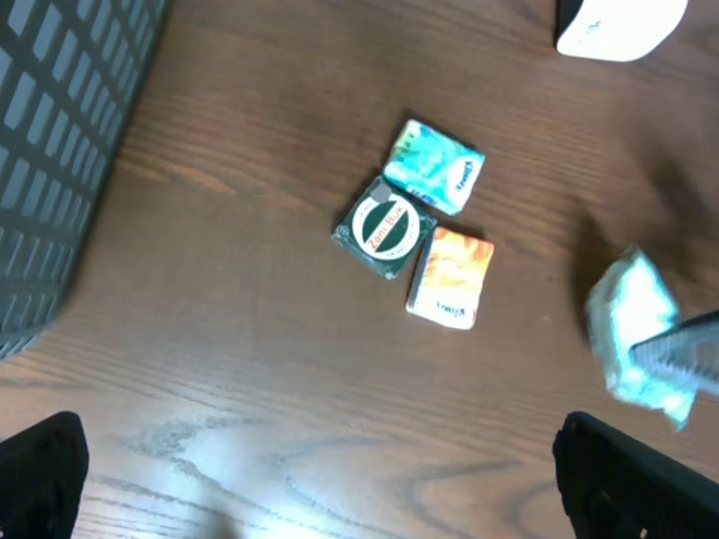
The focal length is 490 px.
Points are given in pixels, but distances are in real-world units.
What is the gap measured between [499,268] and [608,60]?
23.2 centimetres

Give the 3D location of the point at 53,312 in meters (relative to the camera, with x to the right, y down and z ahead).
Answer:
(-0.240, 0.034, 0.360)

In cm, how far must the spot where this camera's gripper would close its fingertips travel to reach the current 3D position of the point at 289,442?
33.1

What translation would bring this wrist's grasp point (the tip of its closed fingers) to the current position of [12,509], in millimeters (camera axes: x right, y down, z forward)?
(-44, 3, -25)

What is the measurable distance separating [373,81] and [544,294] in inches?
9.66

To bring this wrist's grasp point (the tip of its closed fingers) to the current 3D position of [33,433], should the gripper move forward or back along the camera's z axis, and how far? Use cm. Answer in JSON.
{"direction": "back", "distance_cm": 1.8}

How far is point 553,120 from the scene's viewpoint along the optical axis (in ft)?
1.534

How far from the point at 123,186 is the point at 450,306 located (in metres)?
0.291

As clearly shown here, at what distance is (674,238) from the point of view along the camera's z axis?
0.478 m

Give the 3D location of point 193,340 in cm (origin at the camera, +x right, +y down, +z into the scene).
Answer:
(-13.9, 5.9, 39.6)

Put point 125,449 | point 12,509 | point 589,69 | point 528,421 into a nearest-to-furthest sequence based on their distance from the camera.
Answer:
point 12,509
point 125,449
point 528,421
point 589,69

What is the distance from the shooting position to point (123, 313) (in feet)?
1.272

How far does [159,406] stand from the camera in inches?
15.23

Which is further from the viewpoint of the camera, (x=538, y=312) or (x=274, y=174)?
(x=538, y=312)

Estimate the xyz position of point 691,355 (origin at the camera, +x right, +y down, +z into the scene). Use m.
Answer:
(0.213, 0.056, 0.331)

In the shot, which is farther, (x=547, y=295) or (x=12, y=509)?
(x=547, y=295)

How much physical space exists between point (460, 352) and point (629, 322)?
13.1 centimetres

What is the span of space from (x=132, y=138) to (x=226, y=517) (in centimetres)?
32.8

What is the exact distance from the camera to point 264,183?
1.366 feet

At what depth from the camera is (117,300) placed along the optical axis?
0.388 metres

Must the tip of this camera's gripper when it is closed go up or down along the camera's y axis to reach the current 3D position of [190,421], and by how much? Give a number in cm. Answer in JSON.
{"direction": "down", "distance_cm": 9.2}

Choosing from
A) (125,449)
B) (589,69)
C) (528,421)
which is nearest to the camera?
(125,449)

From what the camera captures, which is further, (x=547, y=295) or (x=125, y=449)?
(x=547, y=295)

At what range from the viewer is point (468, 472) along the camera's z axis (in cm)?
42.6

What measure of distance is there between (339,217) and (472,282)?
0.408ft

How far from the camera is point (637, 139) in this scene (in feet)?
1.576

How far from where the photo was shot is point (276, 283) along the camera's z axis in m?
0.411
